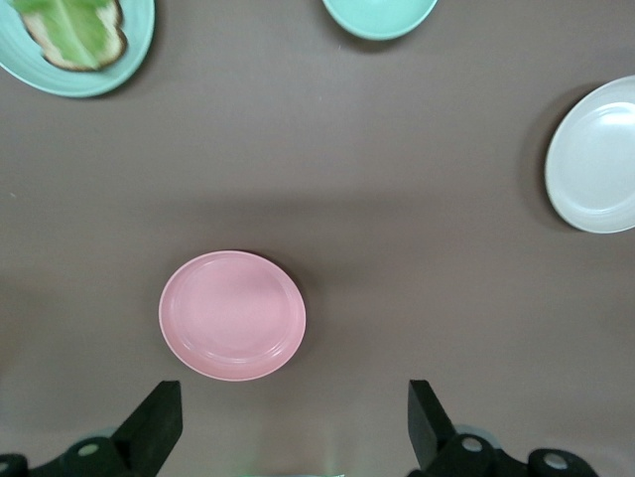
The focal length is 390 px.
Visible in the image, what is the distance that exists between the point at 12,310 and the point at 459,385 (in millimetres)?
665

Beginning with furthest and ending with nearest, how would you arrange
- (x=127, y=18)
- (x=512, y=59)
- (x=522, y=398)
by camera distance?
(x=522, y=398), (x=512, y=59), (x=127, y=18)

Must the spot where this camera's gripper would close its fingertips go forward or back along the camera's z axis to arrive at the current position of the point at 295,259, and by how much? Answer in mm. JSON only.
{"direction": "forward", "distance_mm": 364}

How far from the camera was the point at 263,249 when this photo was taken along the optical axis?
0.522 meters

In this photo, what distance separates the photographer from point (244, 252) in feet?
1.629

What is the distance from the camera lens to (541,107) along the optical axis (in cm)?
48.4

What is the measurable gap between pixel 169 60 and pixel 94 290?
32.0 centimetres

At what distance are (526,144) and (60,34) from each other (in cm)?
55.8

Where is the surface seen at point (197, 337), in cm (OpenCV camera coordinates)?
(-17.6, 13.6, 55.1)

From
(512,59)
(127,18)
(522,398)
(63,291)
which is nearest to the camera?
(127,18)

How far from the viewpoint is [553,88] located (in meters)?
0.477

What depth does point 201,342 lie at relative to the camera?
55.3cm

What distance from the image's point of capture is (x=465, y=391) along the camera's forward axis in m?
0.609

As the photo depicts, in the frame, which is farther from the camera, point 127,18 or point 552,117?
point 552,117

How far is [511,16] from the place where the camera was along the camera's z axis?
45.1cm

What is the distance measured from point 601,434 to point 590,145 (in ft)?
1.629

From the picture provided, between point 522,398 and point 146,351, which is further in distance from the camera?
point 522,398

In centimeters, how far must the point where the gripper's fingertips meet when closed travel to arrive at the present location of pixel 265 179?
36.4

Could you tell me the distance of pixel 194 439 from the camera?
611 mm

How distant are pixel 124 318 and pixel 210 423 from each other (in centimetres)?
21.6

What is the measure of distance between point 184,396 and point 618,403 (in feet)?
2.313

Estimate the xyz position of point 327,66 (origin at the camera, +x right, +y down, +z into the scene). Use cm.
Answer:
(0.9, -21.1, 45.7)

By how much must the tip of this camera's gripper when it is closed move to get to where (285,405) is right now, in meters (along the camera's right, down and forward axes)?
(-0.045, 0.193, 0.435)

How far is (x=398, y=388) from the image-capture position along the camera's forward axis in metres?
0.600

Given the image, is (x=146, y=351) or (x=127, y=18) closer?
(x=127, y=18)

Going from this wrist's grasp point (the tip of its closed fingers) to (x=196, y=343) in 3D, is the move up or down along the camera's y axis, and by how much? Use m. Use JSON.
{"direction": "down", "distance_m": 0.082}

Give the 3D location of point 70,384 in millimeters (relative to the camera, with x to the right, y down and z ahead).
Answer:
(-373, 211, 568)
